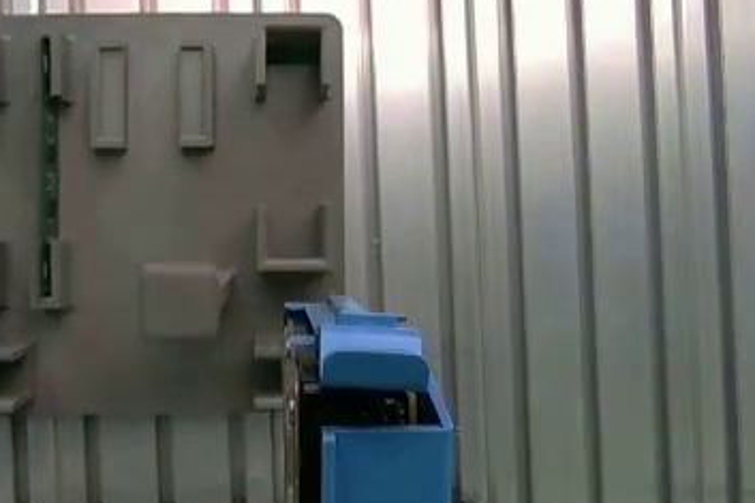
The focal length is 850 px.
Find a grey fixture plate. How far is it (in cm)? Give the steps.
Position in the image: (157, 157)
Endpoints: (152, 16), (152, 412)
Span in pixels = 412 - 16 = 396 px
Real span ~ 21.4 cm
Depth = focal length * real span / span in pixels = 850 * 21.4 / 396 = 45.9 cm
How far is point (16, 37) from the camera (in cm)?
45.4
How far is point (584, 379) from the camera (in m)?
0.471
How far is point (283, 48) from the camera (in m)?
0.449
